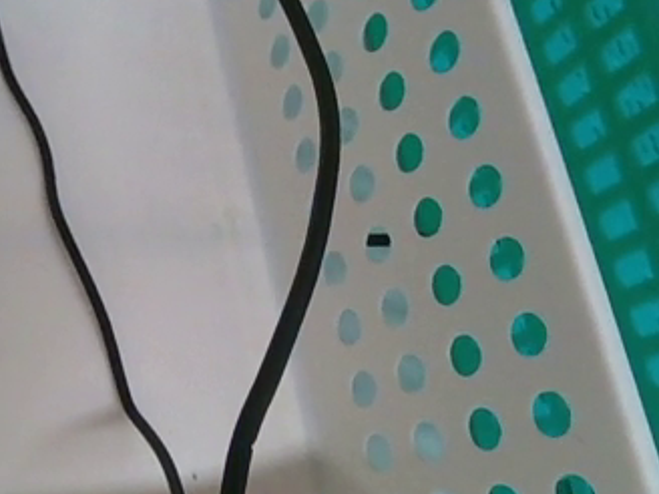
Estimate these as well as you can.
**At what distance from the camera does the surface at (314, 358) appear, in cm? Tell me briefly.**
Roughly 18 centimeters.

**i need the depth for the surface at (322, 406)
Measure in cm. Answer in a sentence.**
That's 18 centimeters.

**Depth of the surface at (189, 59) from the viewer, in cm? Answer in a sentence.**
Its depth is about 22 centimeters.

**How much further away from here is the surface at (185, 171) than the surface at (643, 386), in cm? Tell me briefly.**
5 centimeters, approximately.

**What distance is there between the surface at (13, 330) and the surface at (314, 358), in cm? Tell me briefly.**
Straight line: 7 centimeters.

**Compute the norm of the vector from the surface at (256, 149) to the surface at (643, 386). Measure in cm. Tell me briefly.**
approx 11 centimeters

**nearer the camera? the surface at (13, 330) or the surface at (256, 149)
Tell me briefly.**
Going with the surface at (13, 330).

